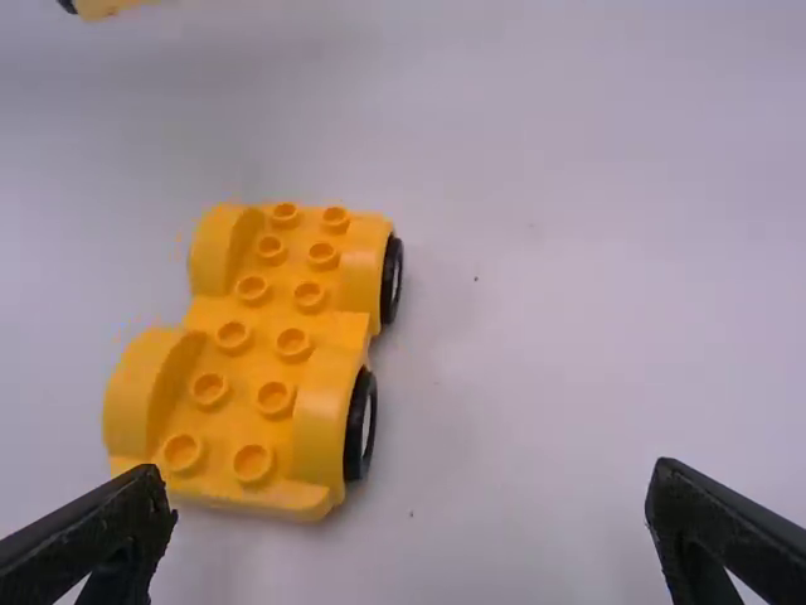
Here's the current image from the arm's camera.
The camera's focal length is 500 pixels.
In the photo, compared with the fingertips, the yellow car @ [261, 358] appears higher.
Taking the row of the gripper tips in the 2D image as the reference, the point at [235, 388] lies above it.
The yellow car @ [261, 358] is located 5cm from the end effector's fingertips.
